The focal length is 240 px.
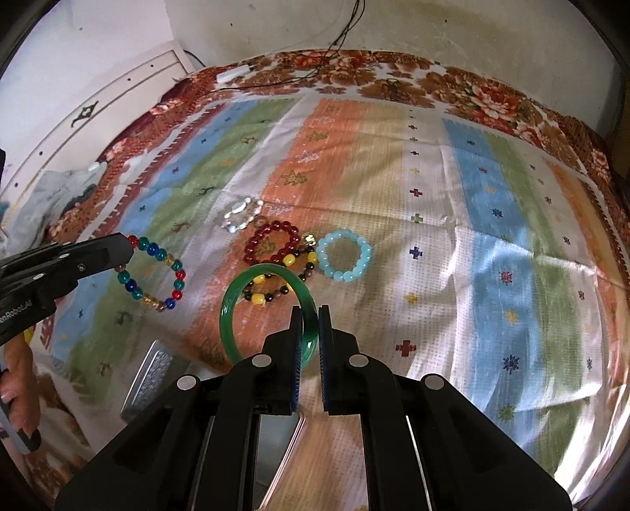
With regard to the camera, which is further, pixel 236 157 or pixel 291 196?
pixel 236 157

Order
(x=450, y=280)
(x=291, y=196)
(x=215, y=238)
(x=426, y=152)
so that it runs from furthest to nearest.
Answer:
(x=426, y=152), (x=291, y=196), (x=215, y=238), (x=450, y=280)

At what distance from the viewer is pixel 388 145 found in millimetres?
403

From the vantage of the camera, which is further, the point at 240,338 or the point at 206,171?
the point at 206,171

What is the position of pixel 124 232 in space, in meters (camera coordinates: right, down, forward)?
(-0.346, -0.046, 0.340)

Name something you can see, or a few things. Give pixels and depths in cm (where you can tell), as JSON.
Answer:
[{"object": "limp multicolour bead bracelet", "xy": [158, 271]}, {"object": "green bangle", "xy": [233, 297]}, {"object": "striped cloth", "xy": [433, 177], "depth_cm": 34.6}]

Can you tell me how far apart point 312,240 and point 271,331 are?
0.120 metres

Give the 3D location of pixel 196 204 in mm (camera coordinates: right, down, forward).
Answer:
(-190, -85, 352)

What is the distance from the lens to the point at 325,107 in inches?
20.03

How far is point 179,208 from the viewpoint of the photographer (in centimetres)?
35.2

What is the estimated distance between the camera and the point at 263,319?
246 mm

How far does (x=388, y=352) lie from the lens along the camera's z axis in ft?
0.697

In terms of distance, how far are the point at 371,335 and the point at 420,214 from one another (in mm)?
178

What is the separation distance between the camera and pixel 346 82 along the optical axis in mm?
604

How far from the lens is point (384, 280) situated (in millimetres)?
258

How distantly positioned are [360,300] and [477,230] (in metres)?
0.197

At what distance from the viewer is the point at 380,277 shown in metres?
0.261

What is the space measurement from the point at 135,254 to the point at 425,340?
410mm
